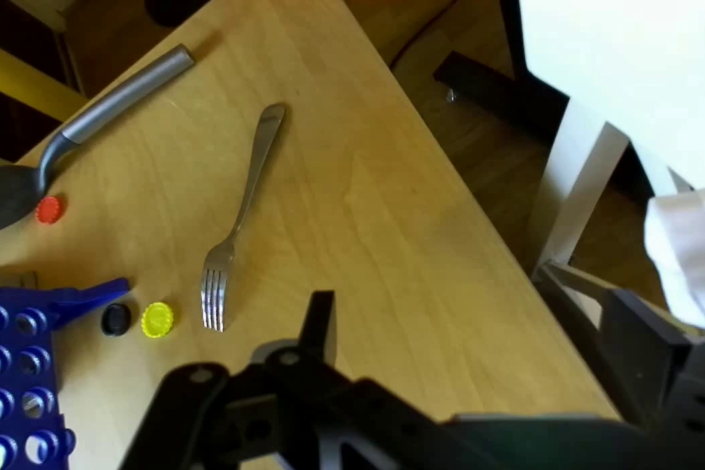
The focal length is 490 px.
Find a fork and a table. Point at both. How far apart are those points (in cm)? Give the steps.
Fork: pixel (242, 208), depth ~ 44.5 cm
Table: pixel (349, 194), depth ~ 41.3 cm
Offset in the image plane ~ 9.9 cm
Depth offset = 44.5 - 41.3 = 3.2 cm
Distance = sqrt(offset in the image plane**2 + depth offset**2) = sqrt(9.9**2 + 3.2**2) = 10.4 cm
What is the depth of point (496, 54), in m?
1.325
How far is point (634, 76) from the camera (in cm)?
24.1
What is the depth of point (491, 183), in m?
1.238
